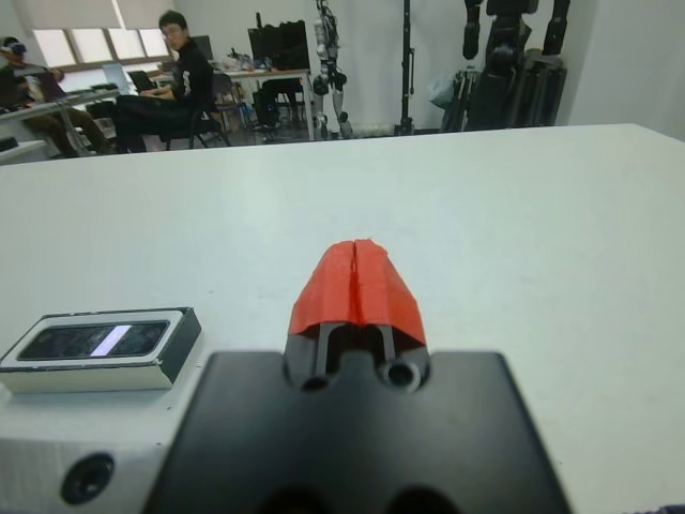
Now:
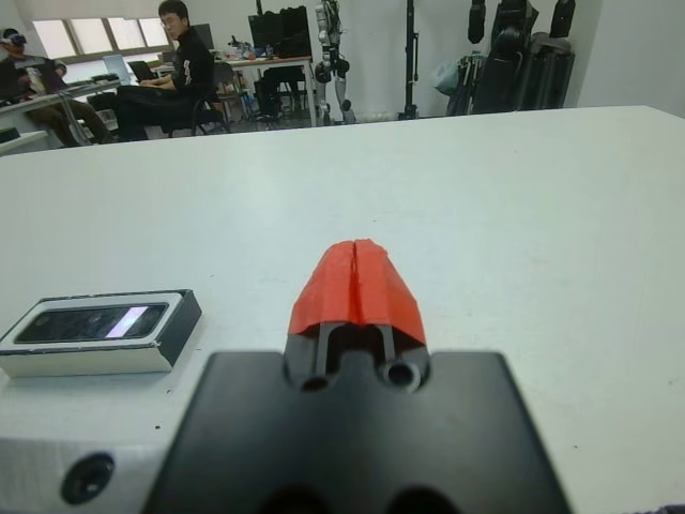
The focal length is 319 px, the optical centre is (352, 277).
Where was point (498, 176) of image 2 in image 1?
[491, 193]
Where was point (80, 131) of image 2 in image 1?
[78, 138]
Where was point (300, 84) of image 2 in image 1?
[298, 95]
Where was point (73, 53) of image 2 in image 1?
[72, 61]
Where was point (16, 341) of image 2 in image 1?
[19, 358]
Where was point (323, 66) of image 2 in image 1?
[321, 79]
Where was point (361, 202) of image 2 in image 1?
[358, 219]
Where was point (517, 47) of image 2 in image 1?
[510, 64]
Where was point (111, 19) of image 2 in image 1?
[112, 30]
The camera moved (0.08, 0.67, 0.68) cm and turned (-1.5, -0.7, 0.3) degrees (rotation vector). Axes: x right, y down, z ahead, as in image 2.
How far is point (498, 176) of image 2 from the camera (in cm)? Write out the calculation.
In image 1: (491, 193)
Lens distortion: small
Without the rotation = (491, 193) rotated by (1.5, 0.7, -0.3) degrees = (496, 183)
Parallax in y = 183 − 176 = 7 px, too small to triangulate
Depth by eye ≈ 38.1 cm
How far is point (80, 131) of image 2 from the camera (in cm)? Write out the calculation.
In image 1: (78, 138)
Lens distortion: small
Without the rotation = (78, 138) rotated by (1.5, 0.7, -0.3) degrees = (81, 131)
Parallax in x = 81 − 80 = 1 px, too small to triangulate
Depth by eye ≈ 212.0 cm
